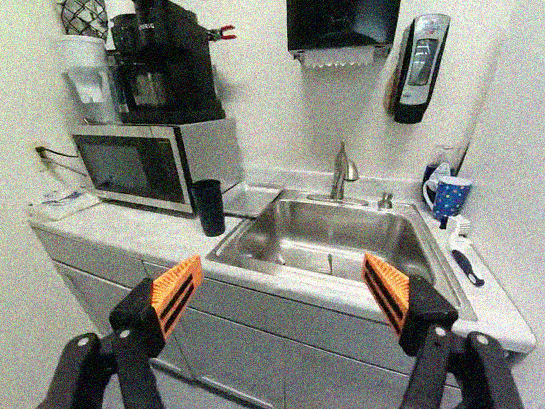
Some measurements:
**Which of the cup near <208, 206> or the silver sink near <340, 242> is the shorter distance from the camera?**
cup

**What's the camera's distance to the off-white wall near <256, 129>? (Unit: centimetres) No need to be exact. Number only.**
95

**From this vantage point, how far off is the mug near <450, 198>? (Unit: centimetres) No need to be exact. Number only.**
67

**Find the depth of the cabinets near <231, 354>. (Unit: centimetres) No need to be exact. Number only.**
70

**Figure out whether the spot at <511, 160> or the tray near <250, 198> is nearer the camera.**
spot at <511, 160>

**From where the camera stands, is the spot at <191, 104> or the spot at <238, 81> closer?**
spot at <191, 104>

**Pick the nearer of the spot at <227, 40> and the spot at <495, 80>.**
spot at <495, 80>

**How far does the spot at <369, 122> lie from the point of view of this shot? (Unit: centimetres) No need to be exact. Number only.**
80

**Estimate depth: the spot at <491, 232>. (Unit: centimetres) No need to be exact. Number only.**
52

